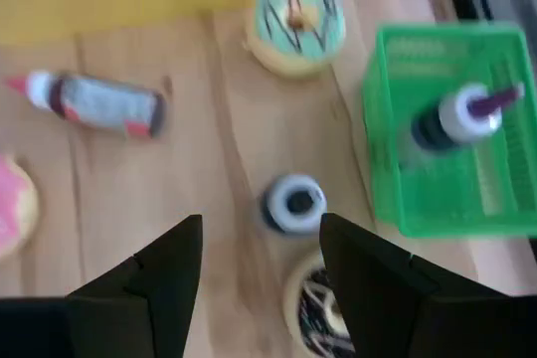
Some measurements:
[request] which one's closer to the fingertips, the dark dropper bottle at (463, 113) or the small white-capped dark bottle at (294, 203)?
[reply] small white-capped dark bottle
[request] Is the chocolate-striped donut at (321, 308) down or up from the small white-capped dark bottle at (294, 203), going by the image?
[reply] down
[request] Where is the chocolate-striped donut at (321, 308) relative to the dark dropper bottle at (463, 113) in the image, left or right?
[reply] left
